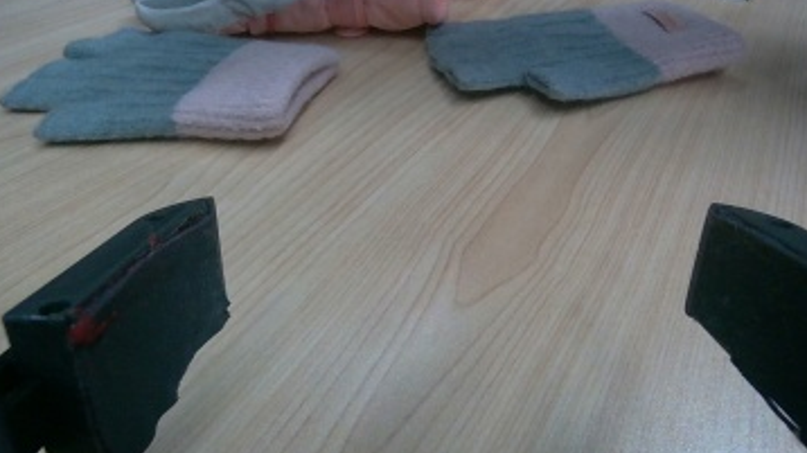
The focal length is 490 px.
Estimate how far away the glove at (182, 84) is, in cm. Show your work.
Real size: about 15.9 cm
Endpoints: (14, 87), (327, 82)
Size in pixels = sqrt((327 - 14)^2 + (87 - 82)^2) = 313 px
Distance from the camera = focal length * real size / size in pixels = 490 * 15.9 / 313 = 24.9 cm
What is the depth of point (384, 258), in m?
0.17
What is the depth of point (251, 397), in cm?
13.2
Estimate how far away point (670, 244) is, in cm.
17.2
